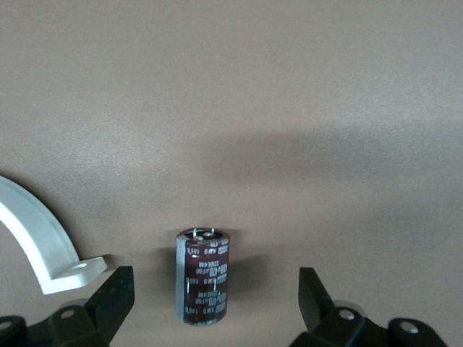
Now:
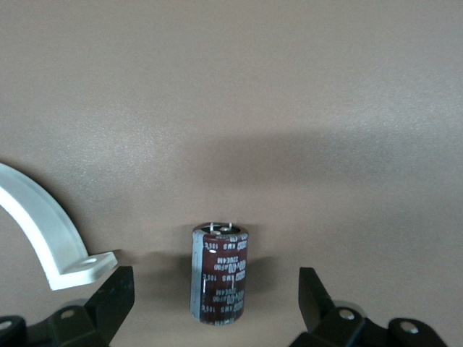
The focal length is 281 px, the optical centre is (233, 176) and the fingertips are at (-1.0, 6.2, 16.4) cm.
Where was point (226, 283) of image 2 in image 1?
[208, 286]
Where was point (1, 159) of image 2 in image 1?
out of view
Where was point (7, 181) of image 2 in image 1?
[1, 190]
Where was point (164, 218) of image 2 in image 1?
[151, 224]
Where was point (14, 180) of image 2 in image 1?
[6, 190]
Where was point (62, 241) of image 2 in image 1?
[54, 247]
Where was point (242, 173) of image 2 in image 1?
[236, 175]
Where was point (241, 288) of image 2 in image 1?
[223, 291]
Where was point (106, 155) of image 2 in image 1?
[95, 165]
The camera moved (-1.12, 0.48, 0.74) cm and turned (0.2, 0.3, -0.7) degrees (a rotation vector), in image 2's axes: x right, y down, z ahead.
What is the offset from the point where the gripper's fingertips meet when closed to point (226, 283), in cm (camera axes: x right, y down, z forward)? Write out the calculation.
In image 1: (208, 286)
Lens distortion: small
Corrected for the turn = (208, 286) rotated by (-0.2, -0.3, 0.7) degrees = (205, 287)
Disparity in x = 205 − 226 = -21 px
Pixels from centre = 205 − 233 = -28 px
Depth = (focal length × move right − pixels from centre × move ahead) / disparity = (281 × (-1.12) − (-28) × 0.74) / (-21) = (-314.72 − (-20.72)) / (-21) = -294 / (-21) = 14.0 cm
Right of the camera = (x − centre x) × depth / focal length = (226 − 233) × 14.0 / 281 = -0.3 cm
Down from the camera = (y − centre y) × depth / focal length = (283 − 176) × 14.0 / 281 = 5.3 cm
Offset = (right, down, depth) − fingertips = (-0.3, 5.3, 14.0) − (-1.0, 6.2, 16.4) = (0.7, -0.9, -2.4) cm
Between the fingers? maybe
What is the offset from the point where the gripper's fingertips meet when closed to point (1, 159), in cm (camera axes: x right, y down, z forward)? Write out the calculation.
In image 1: out of view, so can't triangulate
Depth ≈ 16.1 cm
Right of the camera ≈ -13.5 cm
Down from the camera ≈ -1.0 cm
Offset = (right, down, depth) − fingertips = (-13.5, -1.0, 16.1) − (-1.0, 6.2, 16.4) = (-12.5, -7.2, -0.3) cm
Between the fingers? no
